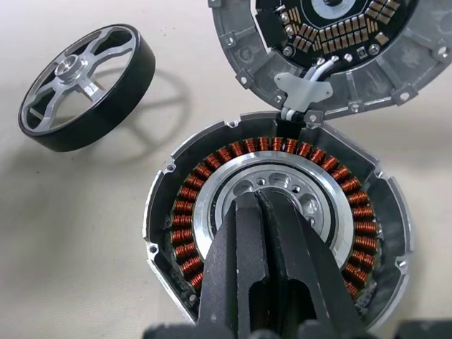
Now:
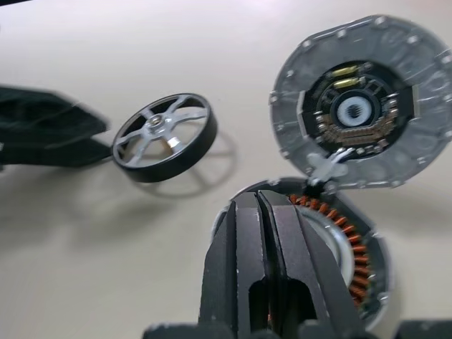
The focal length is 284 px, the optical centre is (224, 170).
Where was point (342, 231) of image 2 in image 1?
[334, 178]
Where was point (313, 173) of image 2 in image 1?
[286, 102]
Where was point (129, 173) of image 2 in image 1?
[42, 142]
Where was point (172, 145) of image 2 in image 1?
[90, 94]
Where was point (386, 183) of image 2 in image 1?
[390, 99]
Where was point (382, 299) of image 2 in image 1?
[400, 267]
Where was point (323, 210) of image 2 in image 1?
[304, 153]
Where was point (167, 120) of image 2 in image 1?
[84, 63]
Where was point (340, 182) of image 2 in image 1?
[325, 109]
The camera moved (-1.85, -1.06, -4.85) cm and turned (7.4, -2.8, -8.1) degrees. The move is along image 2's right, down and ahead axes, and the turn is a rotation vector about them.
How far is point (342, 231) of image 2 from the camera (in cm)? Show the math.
Same point in image 1: (334, 178)
Lens distortion: small
Without the rotation = (334, 178) rotated by (-7.4, 2.8, 8.1) degrees = (347, 233)
Disparity in x = 347 - 342 = 5 px, too small to triangulate
Estimated depth ~ 15.4 cm
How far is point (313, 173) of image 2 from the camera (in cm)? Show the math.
Same point in image 1: (286, 102)
Lens distortion: small
Without the rotation = (286, 102) rotated by (-7.4, 2.8, 8.1) degrees = (306, 149)
Disparity in y = 149 - 173 = -24 px
Pixels from centre = 149 - 170 = -21 px
Depth = (focal length * move down - pixels from centre * move ahead) / disparity = (284 * (-1.06) - (-21) * (-4.85)) / (-24) = (-301.04 - 101.85) / (-24) = -402.89 / (-24) = 16.8 cm
